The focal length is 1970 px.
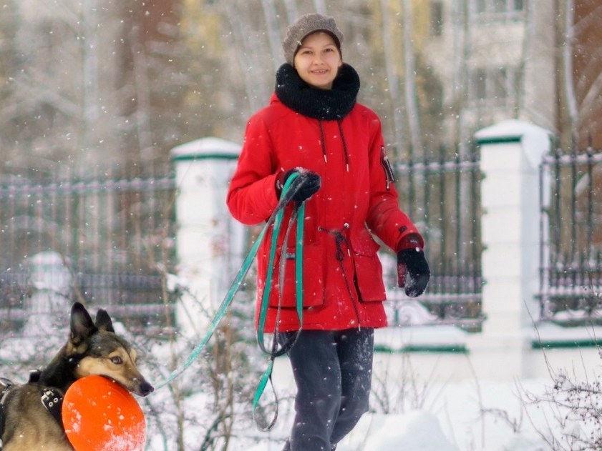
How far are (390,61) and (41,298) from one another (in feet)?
60.8

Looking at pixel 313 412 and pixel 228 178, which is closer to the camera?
pixel 313 412

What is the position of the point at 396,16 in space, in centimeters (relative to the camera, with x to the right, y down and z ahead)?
(218, -476, 4485)

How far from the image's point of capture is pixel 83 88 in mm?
46435

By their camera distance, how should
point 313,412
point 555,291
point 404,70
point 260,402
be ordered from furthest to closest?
point 404,70 → point 555,291 → point 260,402 → point 313,412

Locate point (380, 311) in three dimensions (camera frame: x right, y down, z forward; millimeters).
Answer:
(323, 349, 8029)

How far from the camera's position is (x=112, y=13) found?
5094 cm

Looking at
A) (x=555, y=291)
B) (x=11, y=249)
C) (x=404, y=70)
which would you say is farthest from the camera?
(x=404, y=70)

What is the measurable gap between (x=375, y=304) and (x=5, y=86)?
43748 millimetres

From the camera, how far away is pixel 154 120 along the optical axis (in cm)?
5152

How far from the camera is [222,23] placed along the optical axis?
156 feet

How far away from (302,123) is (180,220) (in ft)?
37.0

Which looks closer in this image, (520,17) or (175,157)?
(175,157)

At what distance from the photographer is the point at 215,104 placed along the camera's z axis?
4948cm

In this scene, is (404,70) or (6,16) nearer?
(404,70)

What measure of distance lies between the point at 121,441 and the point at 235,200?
3.55 ft

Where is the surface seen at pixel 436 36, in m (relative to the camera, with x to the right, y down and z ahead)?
(3.36, -4.71, 49.08)

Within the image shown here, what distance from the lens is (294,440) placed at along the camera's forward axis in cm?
784

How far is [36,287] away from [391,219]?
532 cm

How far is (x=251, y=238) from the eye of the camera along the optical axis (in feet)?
57.4

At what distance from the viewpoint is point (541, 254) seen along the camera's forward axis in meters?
17.7

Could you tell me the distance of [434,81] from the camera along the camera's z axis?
140ft

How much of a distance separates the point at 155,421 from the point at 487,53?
31846mm
